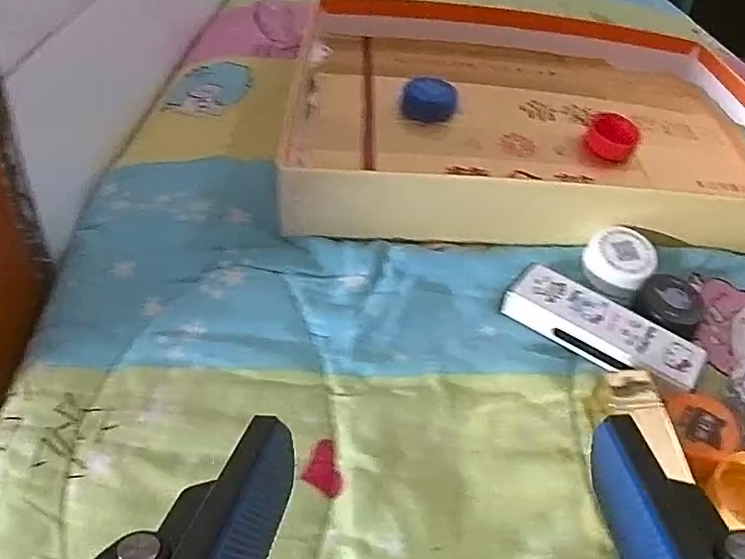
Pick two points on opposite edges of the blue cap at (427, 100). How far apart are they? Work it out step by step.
Actual size ≈ 3.2 cm
Endpoints: (398, 100), (459, 100)
Size in pixels = 459 - 398 = 61 px
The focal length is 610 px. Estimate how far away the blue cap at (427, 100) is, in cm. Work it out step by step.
Distance from the camera = focal length · actual size / size in pixels = 610 · 3.2 / 61 = 32.0 cm
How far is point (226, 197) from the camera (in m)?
0.26
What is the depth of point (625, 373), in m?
0.20
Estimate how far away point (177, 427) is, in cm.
17.2
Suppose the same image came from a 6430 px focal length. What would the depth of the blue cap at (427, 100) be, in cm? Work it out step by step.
Distance from the camera = focal length · actual size / size in pixels = 6430 · 3.2 / 61 = 337.3 cm
